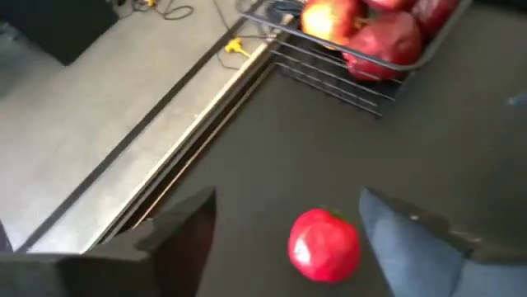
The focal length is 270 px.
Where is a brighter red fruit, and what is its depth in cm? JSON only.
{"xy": [323, 247], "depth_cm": 22.9}
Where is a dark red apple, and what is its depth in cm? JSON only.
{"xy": [387, 40], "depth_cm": 30.2}
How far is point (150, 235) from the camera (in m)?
0.065
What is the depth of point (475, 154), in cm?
28.8
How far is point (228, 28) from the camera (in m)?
1.845
